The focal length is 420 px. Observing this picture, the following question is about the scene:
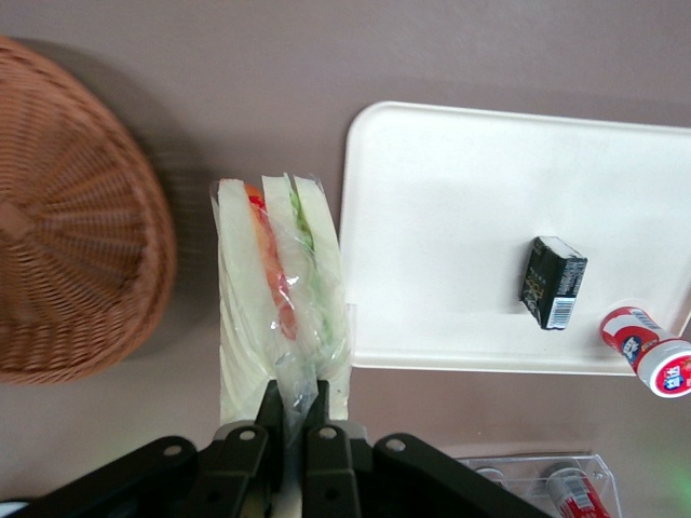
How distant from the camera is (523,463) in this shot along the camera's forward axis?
53.1 cm

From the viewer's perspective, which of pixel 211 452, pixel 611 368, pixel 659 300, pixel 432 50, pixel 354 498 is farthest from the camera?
pixel 611 368

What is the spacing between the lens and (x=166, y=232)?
1.085ft

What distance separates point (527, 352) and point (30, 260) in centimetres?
50.3

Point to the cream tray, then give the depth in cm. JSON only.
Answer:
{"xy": [454, 215], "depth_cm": 39.2}

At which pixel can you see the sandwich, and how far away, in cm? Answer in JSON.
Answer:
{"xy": [281, 290], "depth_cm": 16.3}

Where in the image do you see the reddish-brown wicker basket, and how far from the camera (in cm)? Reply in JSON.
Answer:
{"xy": [64, 249], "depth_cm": 37.1}

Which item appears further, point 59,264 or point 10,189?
point 59,264

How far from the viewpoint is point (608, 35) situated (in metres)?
0.336

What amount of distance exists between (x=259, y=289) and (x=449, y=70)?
0.895 ft

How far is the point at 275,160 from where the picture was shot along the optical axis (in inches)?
14.34

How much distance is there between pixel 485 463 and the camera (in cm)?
52.7

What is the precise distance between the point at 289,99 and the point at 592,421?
1.668 ft

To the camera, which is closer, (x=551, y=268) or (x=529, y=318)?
(x=551, y=268)

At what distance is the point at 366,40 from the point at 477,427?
0.440m

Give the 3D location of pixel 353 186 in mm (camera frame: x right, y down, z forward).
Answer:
(5, -70, 373)

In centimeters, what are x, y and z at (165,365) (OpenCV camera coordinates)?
(-19.6, 10.8, 44.7)

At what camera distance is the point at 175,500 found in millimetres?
104

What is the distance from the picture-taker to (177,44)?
324 millimetres

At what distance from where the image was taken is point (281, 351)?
0.151m
